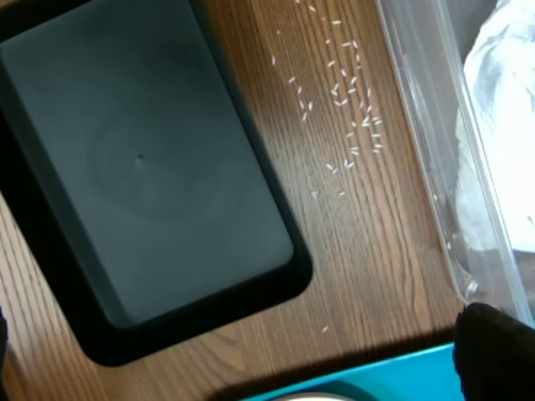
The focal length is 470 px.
### If the gripper were to line up with the black tray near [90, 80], would it shift left or right? Tell me briefly.
The black tray? left.

### From the tips of the fingers, how far forward along the approach axis is the black tray? Tell me briefly.
Close to 282 millimeters.

